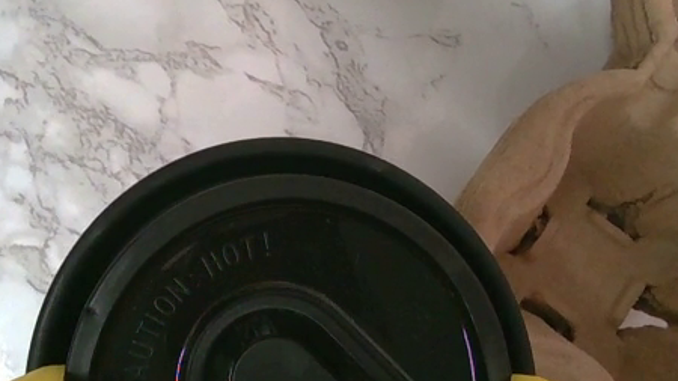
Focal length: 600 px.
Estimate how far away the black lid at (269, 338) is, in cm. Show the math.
Actual span ≈ 7.9 cm
Opposite edges: (33, 338), (525, 338)
Apparent span = 525 − 33 = 492 px
Distance = focal length × actual span / apparent span = 600 × 7.9 / 492 = 9.6 cm
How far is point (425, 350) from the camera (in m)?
0.091
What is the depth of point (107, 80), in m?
0.236
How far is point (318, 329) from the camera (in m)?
0.089
